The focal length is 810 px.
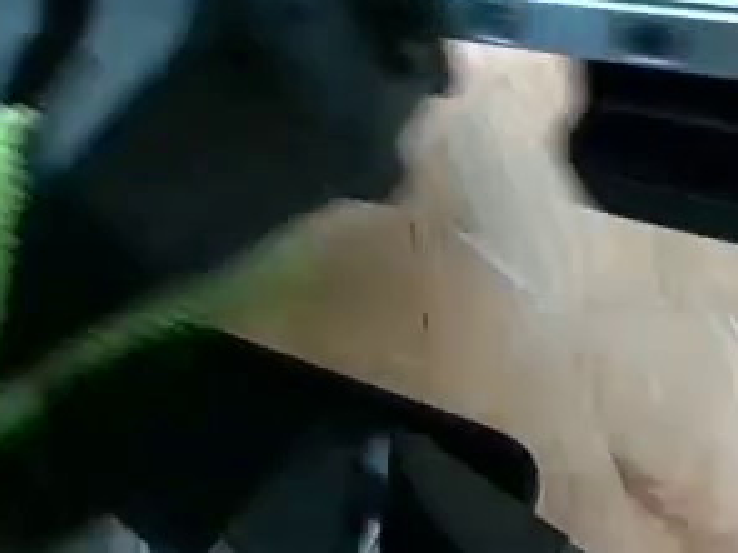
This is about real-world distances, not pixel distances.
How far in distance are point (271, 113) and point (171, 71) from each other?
0.053 ft

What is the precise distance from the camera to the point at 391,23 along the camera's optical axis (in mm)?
113

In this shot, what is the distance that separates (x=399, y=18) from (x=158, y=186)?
40 millimetres

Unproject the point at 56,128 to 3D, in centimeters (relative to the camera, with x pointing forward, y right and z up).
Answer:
(10.4, -4.1, 1.9)

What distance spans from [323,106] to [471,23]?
0.022 metres

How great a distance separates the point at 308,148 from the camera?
11.6 centimetres

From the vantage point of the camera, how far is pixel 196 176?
0.367 feet

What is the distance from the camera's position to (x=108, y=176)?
0.106 meters

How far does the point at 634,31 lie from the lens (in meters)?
0.103

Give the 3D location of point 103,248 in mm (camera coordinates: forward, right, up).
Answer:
(111, -37, 4)

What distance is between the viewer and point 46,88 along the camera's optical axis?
12.1cm

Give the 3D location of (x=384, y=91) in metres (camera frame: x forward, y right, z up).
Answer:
(0.117, 0.002, 0.026)

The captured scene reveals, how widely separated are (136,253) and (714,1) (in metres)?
0.079

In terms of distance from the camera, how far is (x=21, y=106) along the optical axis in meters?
0.123

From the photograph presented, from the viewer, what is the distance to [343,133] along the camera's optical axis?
117mm

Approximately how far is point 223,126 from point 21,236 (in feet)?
0.101

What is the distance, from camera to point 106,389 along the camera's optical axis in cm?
14.3
